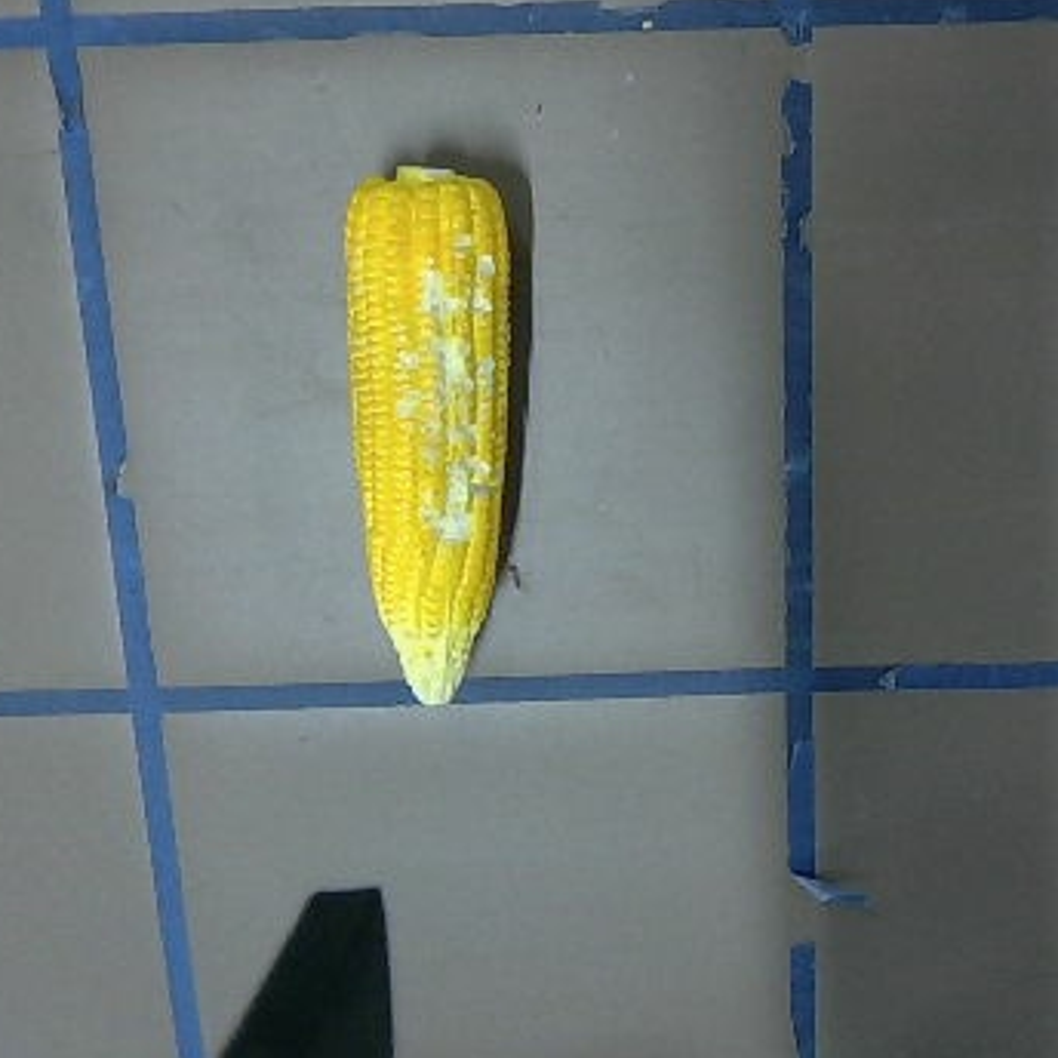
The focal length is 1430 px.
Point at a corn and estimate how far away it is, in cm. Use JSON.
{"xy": [429, 229], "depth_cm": 43.4}
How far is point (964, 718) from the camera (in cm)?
52.7
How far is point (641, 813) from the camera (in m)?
0.535
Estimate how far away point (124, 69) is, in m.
0.462
